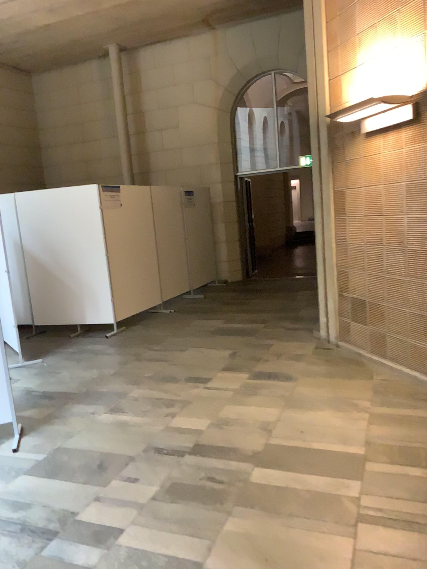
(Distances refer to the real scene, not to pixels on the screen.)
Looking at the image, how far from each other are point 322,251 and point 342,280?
382 mm

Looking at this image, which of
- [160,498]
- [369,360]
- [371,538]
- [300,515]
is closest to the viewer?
[371,538]

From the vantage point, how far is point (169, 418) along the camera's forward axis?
11.4ft

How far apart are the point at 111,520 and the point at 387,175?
10.3 ft

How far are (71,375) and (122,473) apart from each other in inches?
78.9

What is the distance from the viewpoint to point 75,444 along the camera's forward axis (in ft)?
10.5

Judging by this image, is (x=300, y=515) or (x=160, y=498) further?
(x=160, y=498)

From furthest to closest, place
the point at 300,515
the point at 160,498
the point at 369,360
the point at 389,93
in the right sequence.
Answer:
1. the point at 369,360
2. the point at 389,93
3. the point at 160,498
4. the point at 300,515

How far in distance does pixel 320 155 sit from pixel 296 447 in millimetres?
2899

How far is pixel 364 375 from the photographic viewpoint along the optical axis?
4043 mm

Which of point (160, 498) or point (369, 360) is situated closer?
point (160, 498)

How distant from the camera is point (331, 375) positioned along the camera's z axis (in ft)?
13.4

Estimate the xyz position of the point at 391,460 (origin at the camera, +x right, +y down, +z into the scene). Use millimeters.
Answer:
(1015, 1017, 2709)

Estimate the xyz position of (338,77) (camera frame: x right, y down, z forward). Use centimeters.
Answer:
(112, -186, 428)

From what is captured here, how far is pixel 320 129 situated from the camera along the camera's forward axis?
457 cm

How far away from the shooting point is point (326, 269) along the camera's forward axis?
478 cm

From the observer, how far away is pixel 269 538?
2162mm

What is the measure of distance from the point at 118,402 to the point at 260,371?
50.9 inches

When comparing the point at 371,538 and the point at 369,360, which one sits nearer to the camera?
the point at 371,538

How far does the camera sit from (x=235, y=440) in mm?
3061

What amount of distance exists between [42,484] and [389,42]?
388 centimetres

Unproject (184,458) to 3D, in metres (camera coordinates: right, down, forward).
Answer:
(-0.18, 1.07, 2.89)

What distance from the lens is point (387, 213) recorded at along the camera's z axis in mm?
3846
